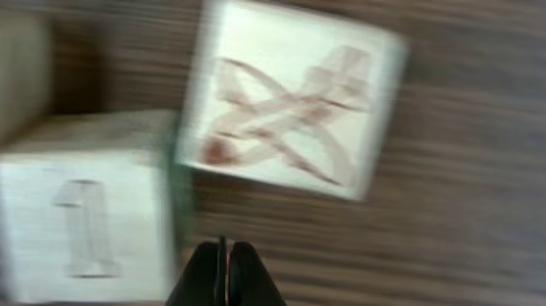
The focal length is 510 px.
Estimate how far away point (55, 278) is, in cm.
9.1
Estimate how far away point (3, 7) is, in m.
0.112
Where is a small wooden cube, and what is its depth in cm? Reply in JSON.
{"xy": [91, 188], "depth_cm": 8.7}
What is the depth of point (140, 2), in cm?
11.0
